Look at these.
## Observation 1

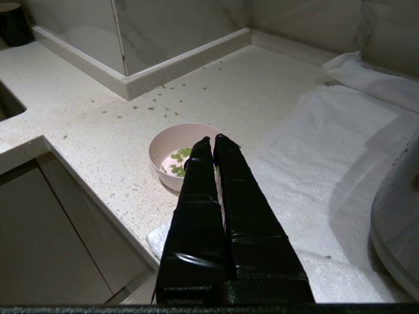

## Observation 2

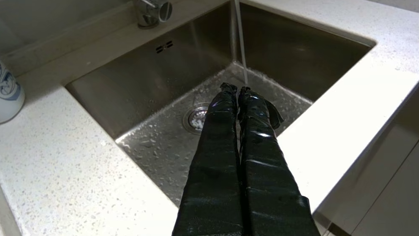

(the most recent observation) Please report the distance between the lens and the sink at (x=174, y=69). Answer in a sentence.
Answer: I'd estimate 733 mm.
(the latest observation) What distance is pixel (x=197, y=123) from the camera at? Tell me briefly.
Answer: Maybe 719 mm.
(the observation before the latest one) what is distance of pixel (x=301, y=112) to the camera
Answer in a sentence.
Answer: Its depth is about 536 mm.
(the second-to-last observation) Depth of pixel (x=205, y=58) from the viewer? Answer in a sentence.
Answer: I'd estimate 696 mm.
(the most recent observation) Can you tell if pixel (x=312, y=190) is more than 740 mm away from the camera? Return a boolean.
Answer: false
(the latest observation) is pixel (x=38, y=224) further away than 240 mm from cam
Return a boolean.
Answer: true
